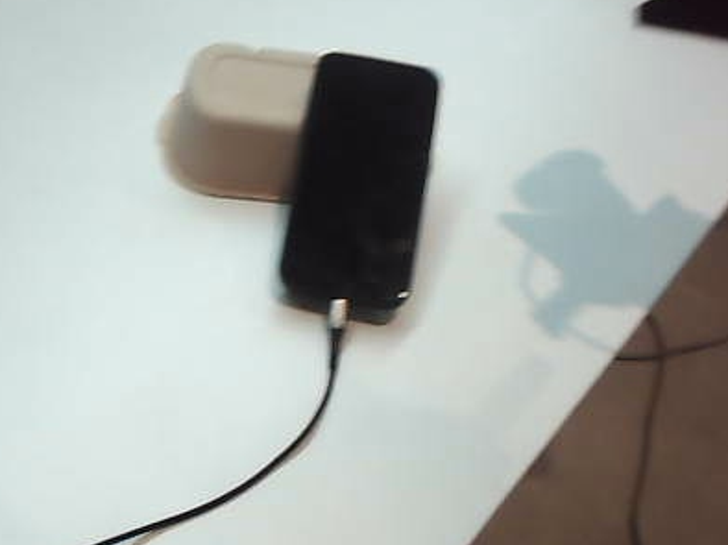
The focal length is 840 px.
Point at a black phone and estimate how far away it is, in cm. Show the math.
Position in the image: (359, 183)
Edges: (296, 177), (422, 197)
Span in pixels = sqrt((422 - 296)^2 + (197 - 177)^2) = 128 px
Actual span ≈ 7.9 cm
Distance = focal length * actual span / span in pixels = 840 * 7.9 / 128 = 51.8 cm
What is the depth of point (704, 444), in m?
1.45
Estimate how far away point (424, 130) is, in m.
0.53
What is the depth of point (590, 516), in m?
1.34
